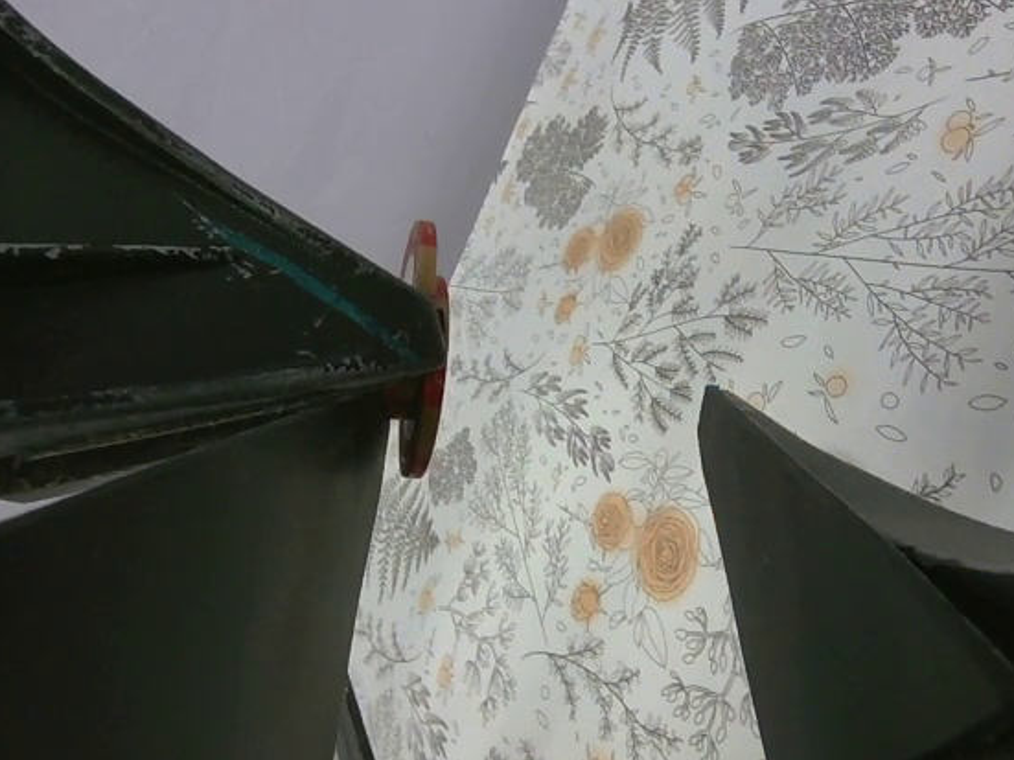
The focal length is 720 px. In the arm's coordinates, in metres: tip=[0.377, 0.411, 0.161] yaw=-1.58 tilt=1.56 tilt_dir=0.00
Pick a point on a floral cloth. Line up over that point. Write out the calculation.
Floral cloth: at (821, 170)
Spot straight below the gripper: (915, 557)
Error right in the picture ≈ 0.018 m (measured parallel to the ground, though from here the point appears left of the landing spot)
Error up in the picture ≈ 0.159 m
Picture right, in the arm's axes = (cos(yaw), sin(yaw)) = (cos(-1.58), sin(-1.58)) = (-0.009, -1.000)
Picture up, in the arm's axes = (-sin(yaw), cos(yaw)) = (1.000, -0.009)
Move = error right × picture right + error up × picture up = 0.018 × (-0.009, -1.000) + 0.159 × (1.000, -0.009) = (0.159, -0.019) m
Goal = tip + move = (0.377, 0.411) + (0.159, -0.019) = (0.536, 0.392) m
Distance to move = √(0.159² + (-0.019)²) = 0.160 m
Lined up to begin with (within 0.02 m)? 0.160 ≥ 0.02, so no
